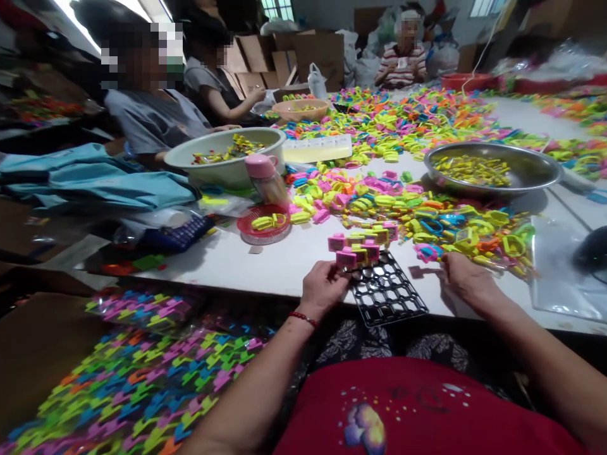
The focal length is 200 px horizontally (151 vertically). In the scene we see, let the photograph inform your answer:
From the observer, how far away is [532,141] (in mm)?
640

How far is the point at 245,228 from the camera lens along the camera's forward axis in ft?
1.962

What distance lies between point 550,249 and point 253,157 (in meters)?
0.740

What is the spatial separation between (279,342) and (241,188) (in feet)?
1.743

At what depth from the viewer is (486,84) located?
3.934 ft

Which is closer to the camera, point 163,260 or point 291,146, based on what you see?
point 163,260

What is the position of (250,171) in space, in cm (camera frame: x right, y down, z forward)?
(-12.0, -18.1, 51.5)

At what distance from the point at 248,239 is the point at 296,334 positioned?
0.338 meters

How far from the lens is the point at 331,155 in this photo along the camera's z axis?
0.783 m

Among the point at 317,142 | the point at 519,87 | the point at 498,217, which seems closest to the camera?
the point at 498,217

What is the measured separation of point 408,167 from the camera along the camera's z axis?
720mm

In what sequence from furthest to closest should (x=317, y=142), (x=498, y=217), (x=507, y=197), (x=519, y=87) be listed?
(x=519, y=87) > (x=317, y=142) > (x=507, y=197) > (x=498, y=217)

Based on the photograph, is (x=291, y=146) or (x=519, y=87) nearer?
(x=291, y=146)

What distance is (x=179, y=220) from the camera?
1.481 ft

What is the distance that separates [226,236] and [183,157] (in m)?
0.359

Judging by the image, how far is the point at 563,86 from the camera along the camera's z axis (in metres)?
0.932

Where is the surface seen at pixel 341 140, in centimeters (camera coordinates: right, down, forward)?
(16.7, -49.1, 81.9)

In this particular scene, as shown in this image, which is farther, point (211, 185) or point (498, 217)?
point (211, 185)

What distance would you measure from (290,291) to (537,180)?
813 millimetres

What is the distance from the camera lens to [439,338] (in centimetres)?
35.3

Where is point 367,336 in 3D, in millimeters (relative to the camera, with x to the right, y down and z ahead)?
(131, 292, 386)

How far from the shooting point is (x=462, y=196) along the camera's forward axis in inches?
19.14

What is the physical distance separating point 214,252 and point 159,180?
0.238m
